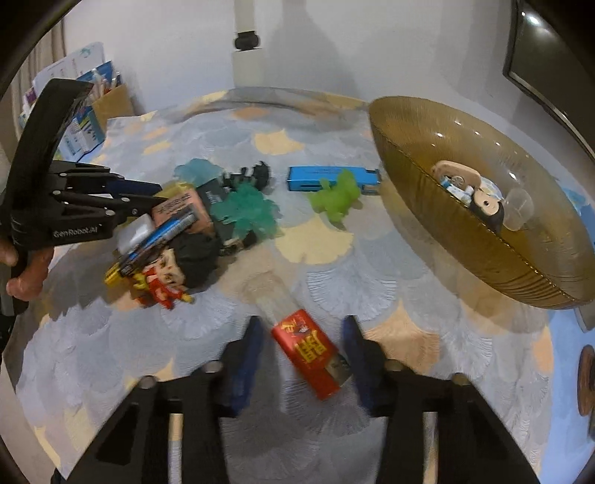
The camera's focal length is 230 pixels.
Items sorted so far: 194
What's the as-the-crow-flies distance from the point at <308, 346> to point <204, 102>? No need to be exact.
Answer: 356 mm.
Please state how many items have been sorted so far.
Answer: 194 items.
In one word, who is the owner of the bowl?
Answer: Unknown.
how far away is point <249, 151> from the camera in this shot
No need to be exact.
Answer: 222 mm.
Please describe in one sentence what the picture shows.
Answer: The picture shows a table with a fan-patterned covering, on which there are a pile of small toys and other items, a red object with yellow lettering and an amber bowl, with black gripper jaws in the foreground and another black gripping device at the left.
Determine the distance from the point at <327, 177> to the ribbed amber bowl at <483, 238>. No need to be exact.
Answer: 129 mm.
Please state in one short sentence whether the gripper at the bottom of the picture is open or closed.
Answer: The gripper is open.
